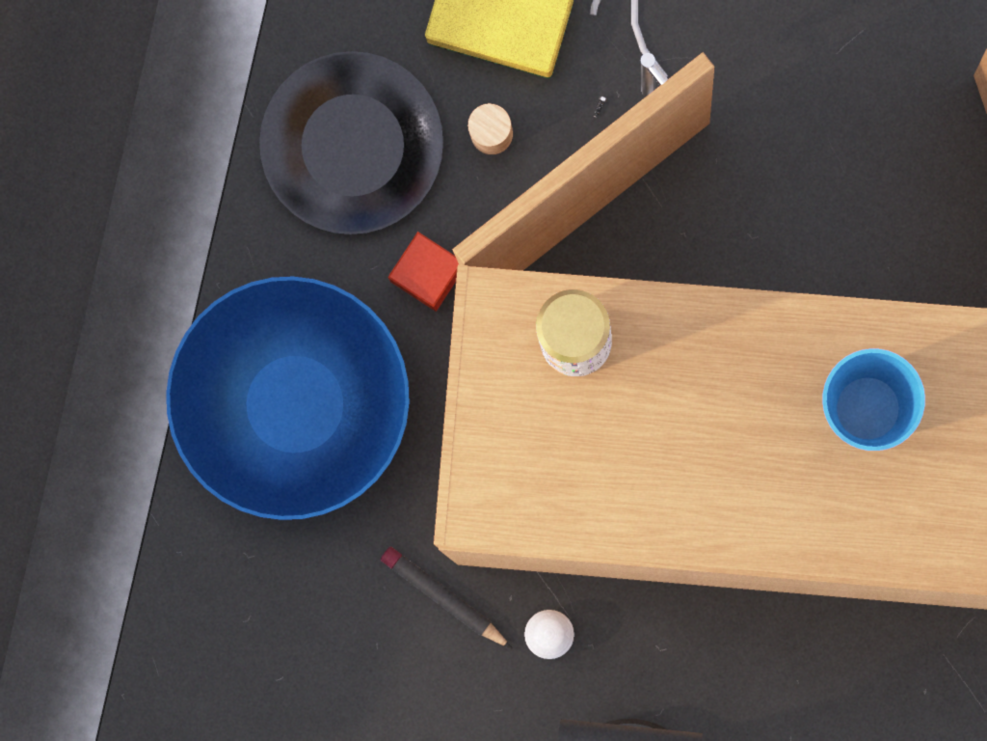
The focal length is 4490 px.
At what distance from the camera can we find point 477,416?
334.5 cm

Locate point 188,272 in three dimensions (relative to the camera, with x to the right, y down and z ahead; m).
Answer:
(-0.306, -0.098, 4.505)

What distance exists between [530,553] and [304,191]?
0.481 meters

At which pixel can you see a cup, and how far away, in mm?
(873,399), 3331 mm

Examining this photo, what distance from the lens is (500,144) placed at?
364.0 cm

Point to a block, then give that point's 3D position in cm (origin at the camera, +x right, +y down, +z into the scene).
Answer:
(425, 271), at (-5.5, -8.0, 363.6)

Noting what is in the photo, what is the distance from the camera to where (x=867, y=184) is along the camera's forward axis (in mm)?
3673

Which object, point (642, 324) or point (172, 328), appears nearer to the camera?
point (642, 324)

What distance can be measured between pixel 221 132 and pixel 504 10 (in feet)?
2.969

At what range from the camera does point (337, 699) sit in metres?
3.656

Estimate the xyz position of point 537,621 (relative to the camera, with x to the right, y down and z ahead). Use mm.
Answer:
(35, 202, 3621)

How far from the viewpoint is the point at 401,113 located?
3.685 meters

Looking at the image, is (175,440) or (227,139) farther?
(227,139)

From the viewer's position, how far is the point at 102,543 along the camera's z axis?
4.487 m

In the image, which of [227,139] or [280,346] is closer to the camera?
[280,346]

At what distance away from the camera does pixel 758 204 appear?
12.058 ft

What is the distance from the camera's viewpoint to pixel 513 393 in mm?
3345

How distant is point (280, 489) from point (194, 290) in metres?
0.884

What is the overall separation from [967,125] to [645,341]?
46.5 cm
